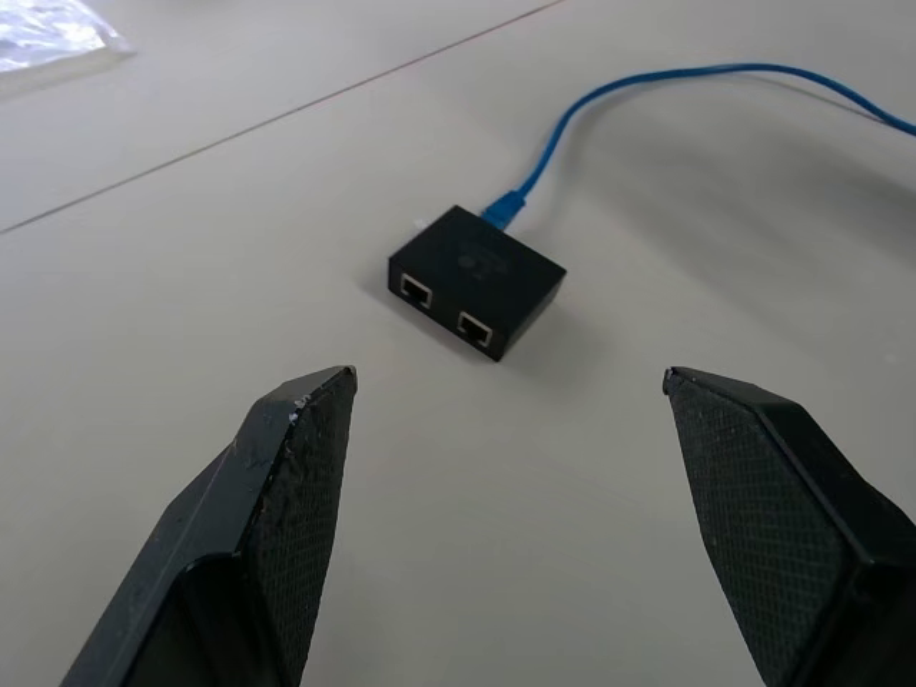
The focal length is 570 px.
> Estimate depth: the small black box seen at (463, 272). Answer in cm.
About 21 cm.
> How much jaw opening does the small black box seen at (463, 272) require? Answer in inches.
2 in
